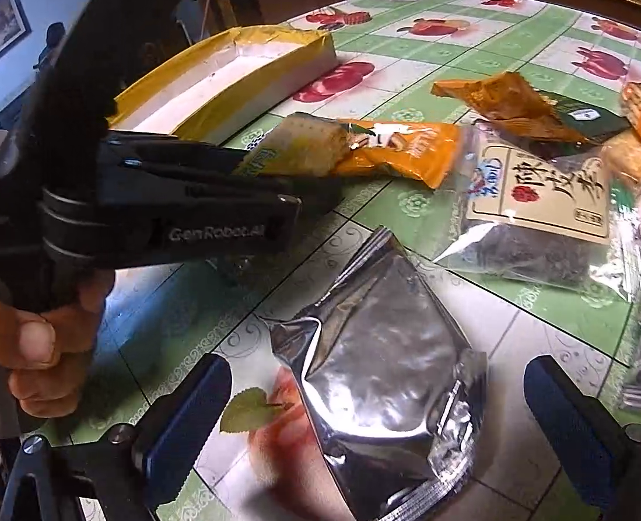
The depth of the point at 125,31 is 71 millimetres.
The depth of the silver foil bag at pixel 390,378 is 107 millimetres.
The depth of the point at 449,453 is 92 millimetres.
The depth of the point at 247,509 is 108 millimetres.
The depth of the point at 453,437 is 93 millimetres.
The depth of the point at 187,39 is 3104 millimetres.
